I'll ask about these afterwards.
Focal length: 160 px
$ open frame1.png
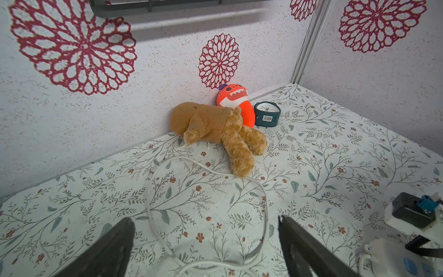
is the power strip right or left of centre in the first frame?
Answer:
right
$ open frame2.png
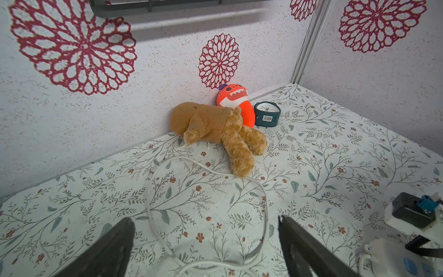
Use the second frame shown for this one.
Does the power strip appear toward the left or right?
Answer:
right
